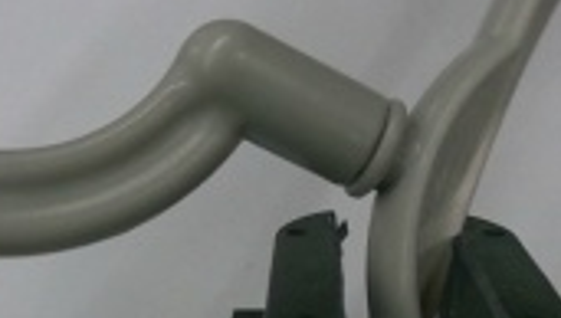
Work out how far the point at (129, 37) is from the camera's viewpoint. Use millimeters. Around 263 mm.
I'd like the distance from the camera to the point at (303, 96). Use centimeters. Approximately 8.1 cm.
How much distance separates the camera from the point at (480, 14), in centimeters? Around 23.3 cm.
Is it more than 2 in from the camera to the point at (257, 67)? yes
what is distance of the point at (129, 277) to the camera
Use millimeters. It's 209 mm away.
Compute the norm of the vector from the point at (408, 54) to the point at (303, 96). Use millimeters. It's about 157 mm.
